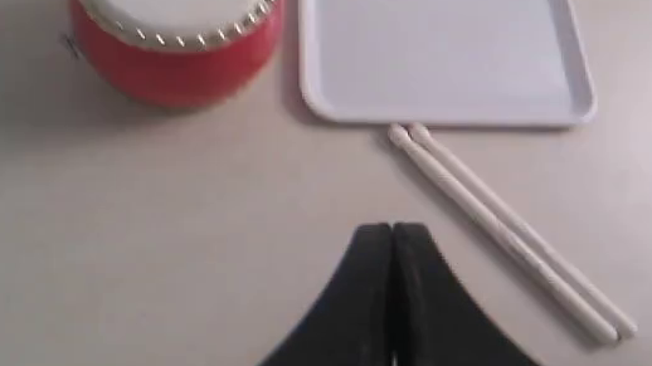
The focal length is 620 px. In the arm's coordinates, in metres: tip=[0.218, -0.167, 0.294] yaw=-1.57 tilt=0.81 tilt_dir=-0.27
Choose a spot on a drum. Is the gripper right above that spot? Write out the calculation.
Drum: at (176, 0)
Where the gripper would land: (253, 344)
Gap right in the image ≈ -0.068 m
Gap up in the image ≈ 0.184 m
Image right, in the arm's axes = (cos(yaw), sin(yaw)) = (cos(-1.57), sin(-1.57)) = (0.001, -1.000)
Image up, in the arm's axes = (-sin(yaw), cos(yaw)) = (1.000, 0.001)
Move = gap right * image right + gap up * image up = -0.068 * (0.001, -1.000) + 0.184 * (1.000, 0.001) = (0.184, 0.068) m
Target = tip + move = (0.218, -0.167) + (0.184, 0.068) = (0.402, -0.099) m
Length of the move = sqrt(0.184^2 + 0.068^2) = 0.196 m
Lined up (within 0.02 m)? 0.196 >= 0.02, so no
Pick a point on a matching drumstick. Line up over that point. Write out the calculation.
Matching drumstick: at (582, 311)
Where the gripper would land: (253, 344)
Gap right in the image ≈ 0.232 m
Gap up in the image ≈ 0.026 m
Image right, in the arm's axes = (cos(yaw), sin(yaw)) = (cos(-1.57), sin(-1.57)) = (0.001, -1.000)
Image up, in the arm's axes = (-sin(yaw), cos(yaw)) = (1.000, 0.001)
Move = gap right * image right + gap up * image up = 0.232 * (0.001, -1.000) + 0.026 * (1.000, 0.001) = (0.026, -0.232) m
Target = tip + move = (0.218, -0.167) + (0.026, -0.232) = (0.244, -0.399) m
Length of the move = sqrt(0.026^2 + (-0.232)^2) = 0.233 m
Lined up before moving (within 0.02 m)? 0.233 >= 0.02, so no
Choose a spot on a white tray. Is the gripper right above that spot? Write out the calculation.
White tray: at (431, 34)
Where the gripper would land: (253, 344)
Gap right in the image ≈ 0.128 m
Gap up in the image ≈ 0.248 m
Image right, in the arm's axes = (cos(yaw), sin(yaw)) = (cos(-1.57), sin(-1.57)) = (0.001, -1.000)
Image up, in the arm's axes = (-sin(yaw), cos(yaw)) = (1.000, 0.001)
Move = gap right * image right + gap up * image up = 0.128 * (0.001, -1.000) + 0.248 * (1.000, 0.001) = (0.248, -0.128) m
Target = tip + move = (0.218, -0.167) + (0.248, -0.128) = (0.466, -0.295) m
Length of the move = sqrt(0.248^2 + (-0.128)^2) = 0.279 m
Lined up (within 0.02 m)? 0.279 >= 0.02, so no
